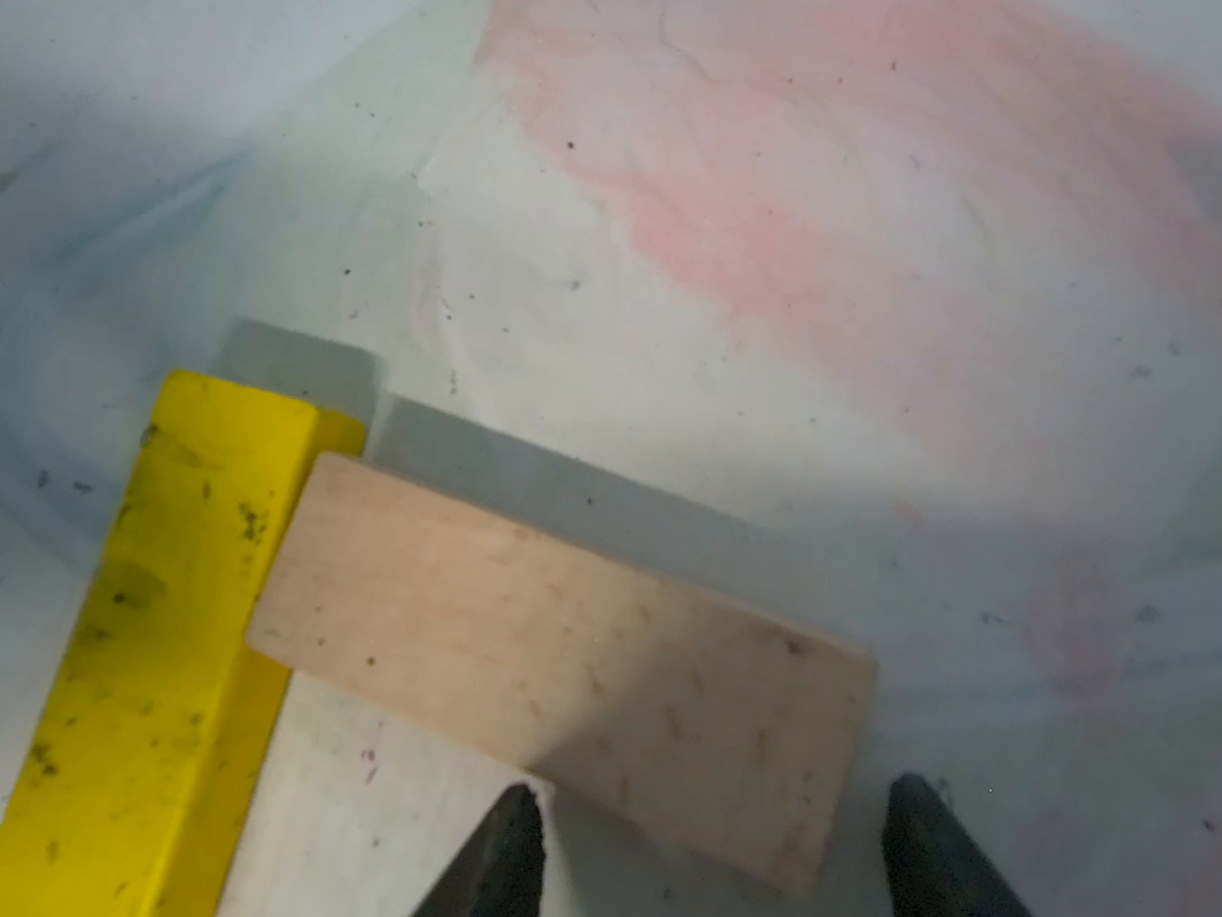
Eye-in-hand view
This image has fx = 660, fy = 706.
### What's the z-distance of the tan plank from the camera? [centimeters] Just the number.
9.2

### What does the tan plank measure lengthwise? [centimeters] Just the number.
8.8

### How much distance separates the camera from the yellow block? [centimeters] Just the number.
9.6

